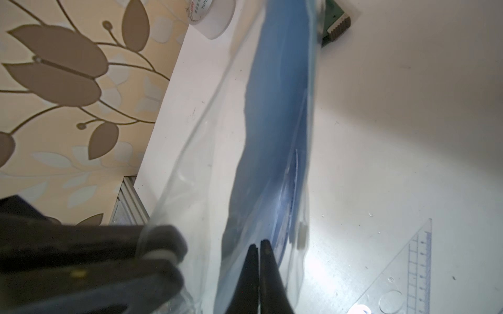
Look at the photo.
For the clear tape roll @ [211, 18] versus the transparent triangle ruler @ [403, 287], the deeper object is the clear tape roll.
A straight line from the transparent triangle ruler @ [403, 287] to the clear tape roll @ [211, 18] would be 46.3 cm long.
